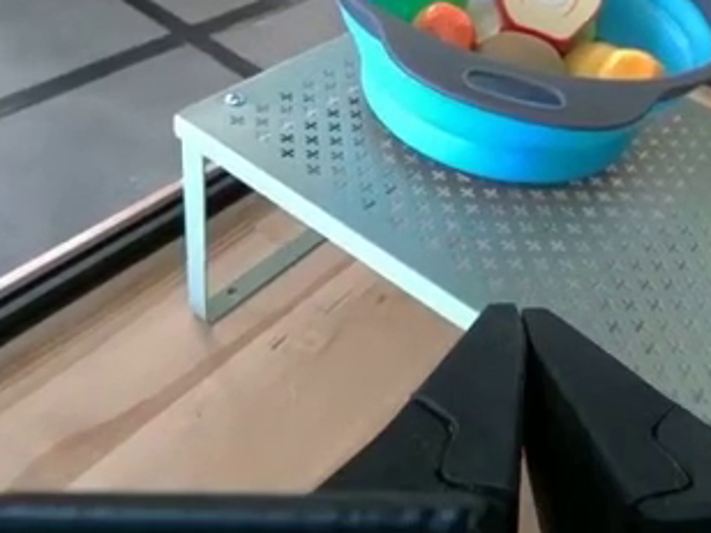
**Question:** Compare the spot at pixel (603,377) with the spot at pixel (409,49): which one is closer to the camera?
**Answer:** Looks like the spot at pixel (603,377).

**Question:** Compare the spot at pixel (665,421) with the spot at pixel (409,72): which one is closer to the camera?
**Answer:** Looks like the spot at pixel (665,421).

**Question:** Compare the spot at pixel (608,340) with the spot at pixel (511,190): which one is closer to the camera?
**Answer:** Looks like the spot at pixel (608,340).

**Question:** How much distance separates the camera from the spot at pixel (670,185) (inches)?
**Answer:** 13.8 inches or so.

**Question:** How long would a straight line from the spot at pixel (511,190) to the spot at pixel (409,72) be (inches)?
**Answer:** Around 4.1 inches, point to point.

